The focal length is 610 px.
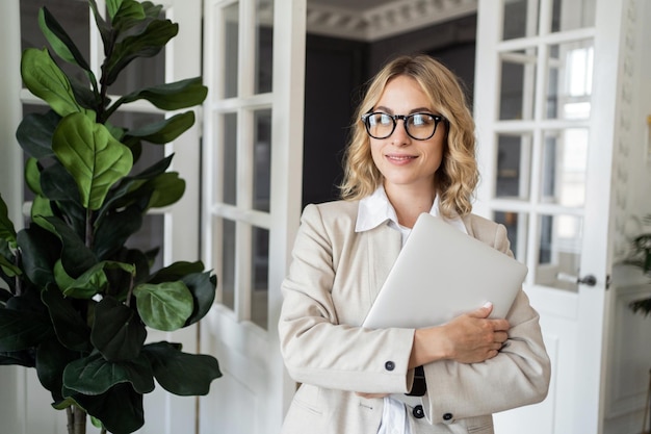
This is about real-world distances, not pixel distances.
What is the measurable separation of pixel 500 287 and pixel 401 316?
0.21 metres

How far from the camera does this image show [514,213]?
9.89 ft

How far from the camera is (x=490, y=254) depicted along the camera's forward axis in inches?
47.9

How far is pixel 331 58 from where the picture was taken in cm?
725

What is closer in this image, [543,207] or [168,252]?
[168,252]

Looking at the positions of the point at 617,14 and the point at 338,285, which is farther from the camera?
the point at 617,14

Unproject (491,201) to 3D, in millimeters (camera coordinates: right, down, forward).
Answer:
(834, -78, 3066)

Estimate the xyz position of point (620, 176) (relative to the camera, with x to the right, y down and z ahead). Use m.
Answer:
(1.52, -0.21, 3.15)

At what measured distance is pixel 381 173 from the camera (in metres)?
1.42

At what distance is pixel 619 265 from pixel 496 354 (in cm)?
218

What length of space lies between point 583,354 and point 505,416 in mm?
558

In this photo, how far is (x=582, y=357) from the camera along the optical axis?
2.59 m

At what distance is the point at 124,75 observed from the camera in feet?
7.63

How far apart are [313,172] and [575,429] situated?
509 cm

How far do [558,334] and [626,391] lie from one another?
0.86 meters

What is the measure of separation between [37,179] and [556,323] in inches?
86.0

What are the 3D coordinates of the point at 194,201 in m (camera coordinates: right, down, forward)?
(-0.51, -0.06, 2.40)

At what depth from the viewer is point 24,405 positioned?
6.84 feet

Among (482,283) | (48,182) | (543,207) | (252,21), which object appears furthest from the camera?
(543,207)

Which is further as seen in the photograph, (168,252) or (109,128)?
(168,252)

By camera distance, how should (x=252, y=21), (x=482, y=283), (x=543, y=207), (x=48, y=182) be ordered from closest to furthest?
(x=482, y=283), (x=48, y=182), (x=252, y=21), (x=543, y=207)

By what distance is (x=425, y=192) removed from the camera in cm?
140

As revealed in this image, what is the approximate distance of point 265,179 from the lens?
7.38 ft
